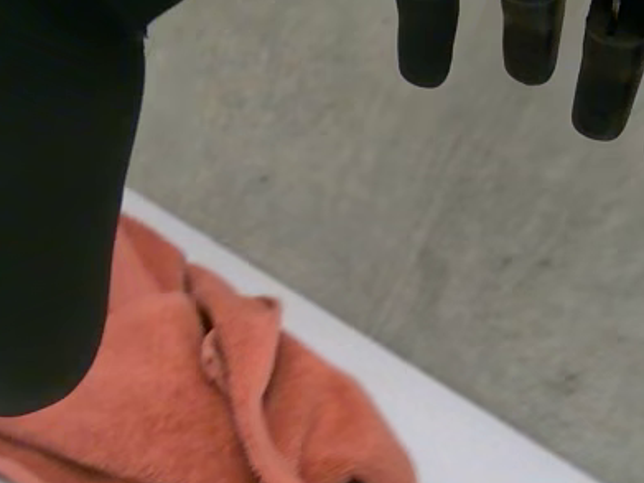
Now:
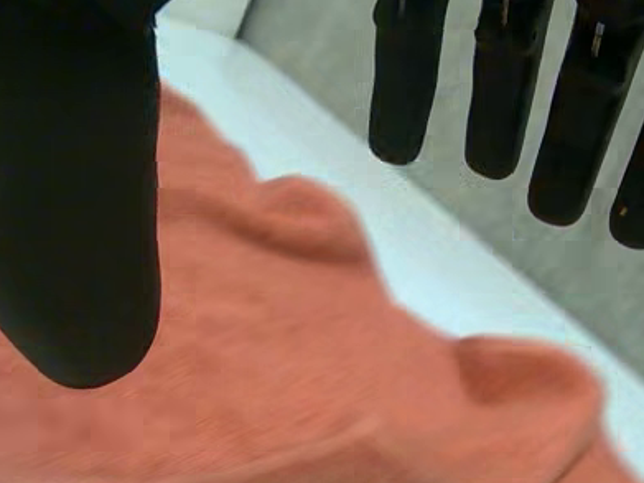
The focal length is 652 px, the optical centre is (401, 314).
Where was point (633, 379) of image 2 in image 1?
[490, 422]
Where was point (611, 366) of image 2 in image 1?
[469, 414]
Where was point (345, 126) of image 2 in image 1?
[173, 218]
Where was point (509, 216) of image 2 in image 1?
[350, 287]
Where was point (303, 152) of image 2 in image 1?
hidden
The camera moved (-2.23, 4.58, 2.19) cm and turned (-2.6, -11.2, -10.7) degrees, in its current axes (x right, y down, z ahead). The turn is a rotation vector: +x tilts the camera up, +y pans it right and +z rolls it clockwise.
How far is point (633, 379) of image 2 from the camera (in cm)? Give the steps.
Match in image 1: (490, 422)
Lens distortion: small
With the camera's turn undone = (490, 422) rotated by (2.6, 11.2, 10.7) degrees = (603, 423)
Disparity in y = 423 - 379 = 44 px
Pixels from centre = 423 - 314 = 109 px
Depth = (focal length · move down - pixels from centre · move ahead) / disparity = (652 · 4.58 - 109 · 2.19) / 44 = (2986.16 - 238.71) / 44 = 2747.45 / 44 = 62.4 cm
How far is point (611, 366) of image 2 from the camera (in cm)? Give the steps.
Match in image 1: (469, 414)
Lens distortion: small
With the camera's turn undone = (469, 414) rotated by (2.6, 11.2, 10.7) degrees = (583, 411)
Disparity in y = 411 - 366 = 45 px
Pixels from centre = 411 - 314 = 97 px
Depth = (focal length · move down - pixels from centre · move ahead) / disparity = (652 · 4.58 - 97 · 2.19) / 45 = (2986.16 - 212.43) / 45 = 2773.73 / 45 = 61.6 cm
